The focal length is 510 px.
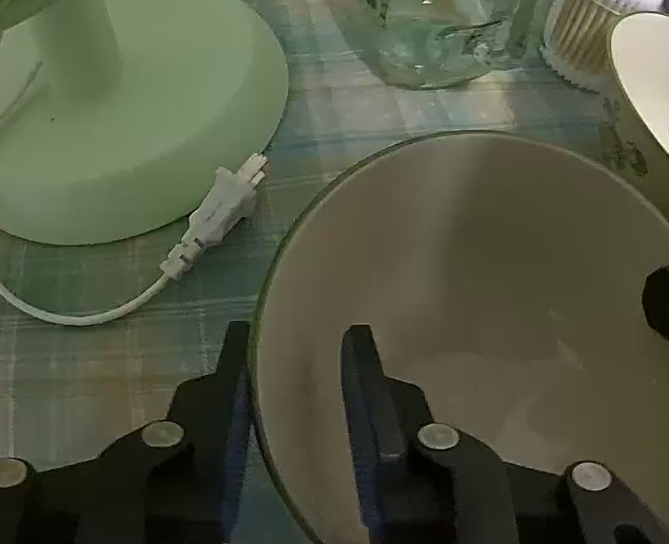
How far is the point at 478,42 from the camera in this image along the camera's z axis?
0.208m

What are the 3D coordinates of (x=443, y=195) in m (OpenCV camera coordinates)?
(0.032, -0.021, 0.145)

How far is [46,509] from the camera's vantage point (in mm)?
64

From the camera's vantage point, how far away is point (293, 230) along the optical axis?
11.7 centimetres

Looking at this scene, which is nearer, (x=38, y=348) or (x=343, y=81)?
(x=38, y=348)

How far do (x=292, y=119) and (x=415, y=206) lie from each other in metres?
0.103

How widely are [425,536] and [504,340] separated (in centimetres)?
10.3

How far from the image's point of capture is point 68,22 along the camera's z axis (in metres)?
0.163

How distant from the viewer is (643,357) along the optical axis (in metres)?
0.137

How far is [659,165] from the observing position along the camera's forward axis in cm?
14.8

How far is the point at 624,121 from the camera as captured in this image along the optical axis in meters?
0.157

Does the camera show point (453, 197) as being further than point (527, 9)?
No

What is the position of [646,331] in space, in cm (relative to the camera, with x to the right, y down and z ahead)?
(9.6, 2.1, 13.6)

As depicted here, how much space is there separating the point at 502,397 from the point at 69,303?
15.8 centimetres

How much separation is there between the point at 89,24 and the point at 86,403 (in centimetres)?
14.7

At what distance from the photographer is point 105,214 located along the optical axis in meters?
0.183

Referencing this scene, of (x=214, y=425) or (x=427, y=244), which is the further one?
(x=427, y=244)

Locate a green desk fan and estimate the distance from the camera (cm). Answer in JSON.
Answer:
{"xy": [115, 124], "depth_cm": 18.9}
